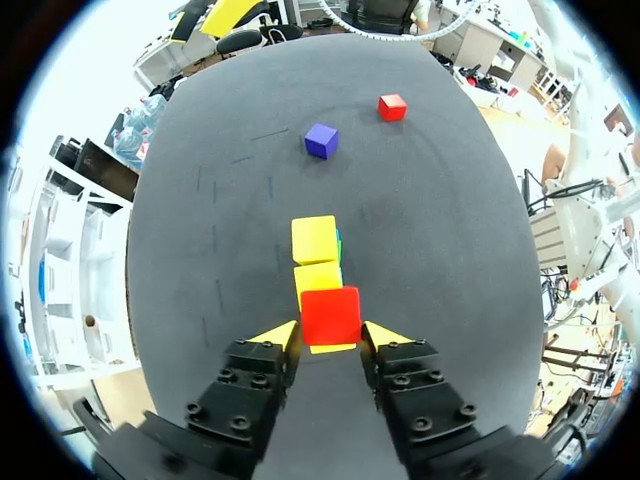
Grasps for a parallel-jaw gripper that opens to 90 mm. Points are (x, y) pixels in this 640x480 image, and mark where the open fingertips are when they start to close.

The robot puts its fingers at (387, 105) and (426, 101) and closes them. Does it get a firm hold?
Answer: No

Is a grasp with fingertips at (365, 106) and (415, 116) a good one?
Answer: Yes

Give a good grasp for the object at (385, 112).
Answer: [[368, 116], [412, 110]]

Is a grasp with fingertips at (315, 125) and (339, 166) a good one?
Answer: Yes

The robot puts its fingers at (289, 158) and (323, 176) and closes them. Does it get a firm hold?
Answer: No

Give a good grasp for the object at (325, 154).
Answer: [[294, 144], [343, 160]]

